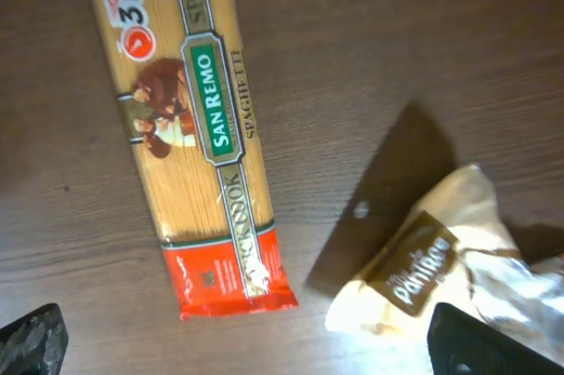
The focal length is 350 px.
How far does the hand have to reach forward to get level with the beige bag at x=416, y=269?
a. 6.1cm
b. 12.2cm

b

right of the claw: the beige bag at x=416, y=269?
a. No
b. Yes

b

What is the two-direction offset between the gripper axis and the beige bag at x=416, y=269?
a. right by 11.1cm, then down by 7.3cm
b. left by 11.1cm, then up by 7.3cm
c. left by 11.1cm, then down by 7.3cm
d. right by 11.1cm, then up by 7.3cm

a

